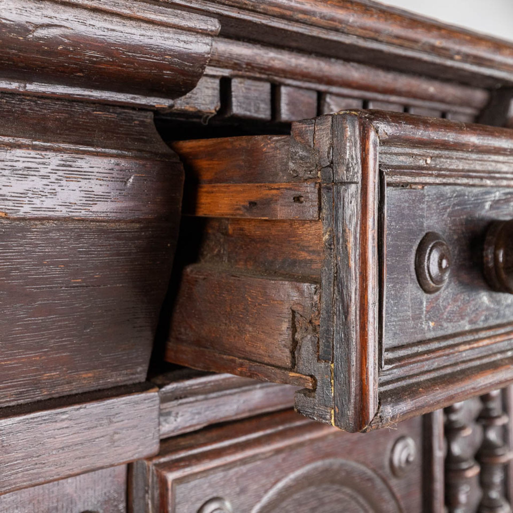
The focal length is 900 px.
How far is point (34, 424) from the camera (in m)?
0.488
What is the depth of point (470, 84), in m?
0.657
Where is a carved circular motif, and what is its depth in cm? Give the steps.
Pixel: (432, 263)
Edges: (431, 293), (433, 231)
Size in pixels = sqrt((433 - 431)^2 + (293 - 231)^2) = 62 px
Physical size: about 3.3 cm
Distance = focal length * physical size / size in pixels = 900 * 3.3 / 62 = 47.9 cm
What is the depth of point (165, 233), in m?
0.505
